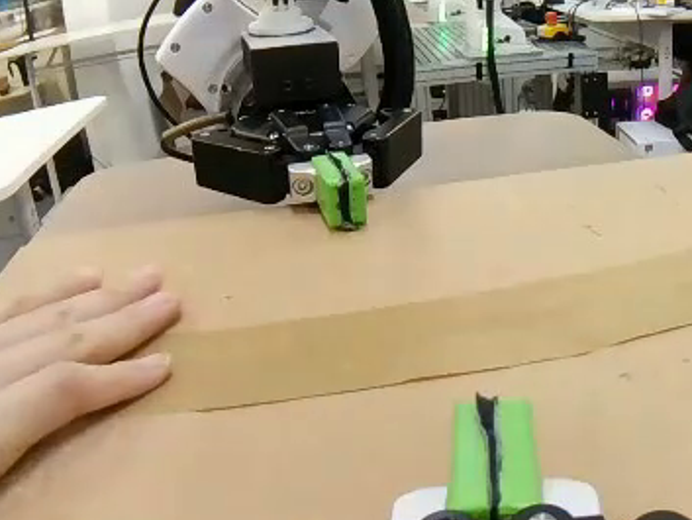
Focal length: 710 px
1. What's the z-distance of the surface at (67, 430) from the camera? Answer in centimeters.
The distance between the lens and the surface at (67, 430) is 20.4 centimeters.
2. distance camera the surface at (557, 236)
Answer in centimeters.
The camera depth at the surface at (557, 236) is 27.8 centimeters.
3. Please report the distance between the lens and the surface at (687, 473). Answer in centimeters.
Measured from the camera, the surface at (687, 473) is 15.3 centimeters away.
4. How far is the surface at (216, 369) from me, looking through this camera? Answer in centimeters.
Seen from the camera, the surface at (216, 369) lies at a depth of 22.7 centimeters.
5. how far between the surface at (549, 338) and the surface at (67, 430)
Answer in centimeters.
The direct distance between the surface at (549, 338) and the surface at (67, 430) works out to 15.3 centimeters.
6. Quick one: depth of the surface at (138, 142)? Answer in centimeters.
From where the picture was taken, the surface at (138, 142) is about 384.3 centimeters away.
